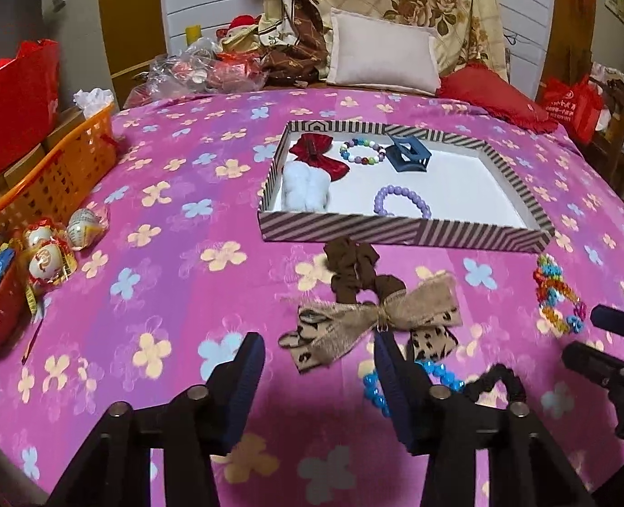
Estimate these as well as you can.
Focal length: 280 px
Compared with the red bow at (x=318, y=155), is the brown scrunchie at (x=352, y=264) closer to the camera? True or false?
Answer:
true
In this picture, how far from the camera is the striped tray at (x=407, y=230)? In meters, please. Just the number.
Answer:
0.245
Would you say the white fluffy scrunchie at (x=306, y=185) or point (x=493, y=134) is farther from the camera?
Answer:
point (x=493, y=134)
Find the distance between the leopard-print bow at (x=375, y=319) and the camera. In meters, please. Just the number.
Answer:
0.184
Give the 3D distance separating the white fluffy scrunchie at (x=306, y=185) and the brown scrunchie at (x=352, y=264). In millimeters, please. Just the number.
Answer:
88
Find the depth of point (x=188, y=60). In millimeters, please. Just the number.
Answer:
724
